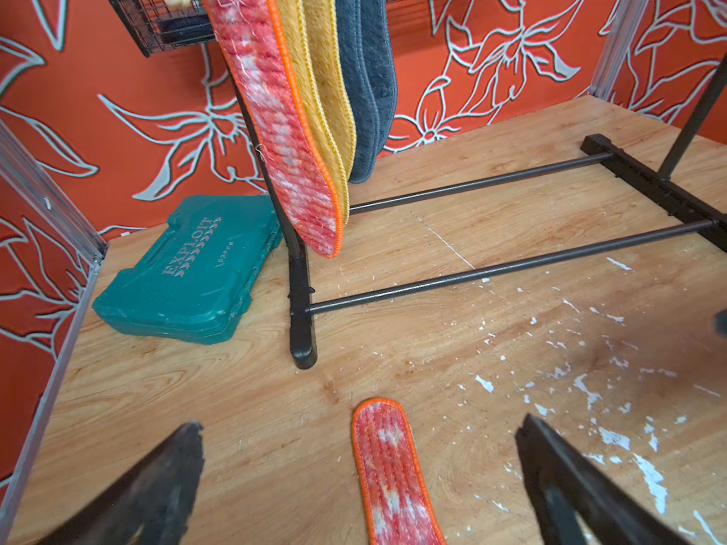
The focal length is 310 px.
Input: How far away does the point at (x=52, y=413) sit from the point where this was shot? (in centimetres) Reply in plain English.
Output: The point at (x=52, y=413) lies at roughly 35.0 centimetres from the camera.
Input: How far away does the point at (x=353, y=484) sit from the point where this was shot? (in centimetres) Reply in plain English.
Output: The point at (x=353, y=484) lies at roughly 28.2 centimetres from the camera.
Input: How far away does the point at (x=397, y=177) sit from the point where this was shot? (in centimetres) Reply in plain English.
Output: The point at (x=397, y=177) lies at roughly 59.4 centimetres from the camera.
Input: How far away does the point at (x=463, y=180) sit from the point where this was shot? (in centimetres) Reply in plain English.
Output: The point at (x=463, y=180) lies at roughly 56.3 centimetres from the camera.
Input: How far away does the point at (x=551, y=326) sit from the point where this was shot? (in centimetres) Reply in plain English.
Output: The point at (x=551, y=326) lies at roughly 36.4 centimetres from the camera.
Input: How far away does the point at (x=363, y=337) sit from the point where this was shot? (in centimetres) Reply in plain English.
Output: The point at (x=363, y=337) lies at roughly 37.8 centimetres from the camera.
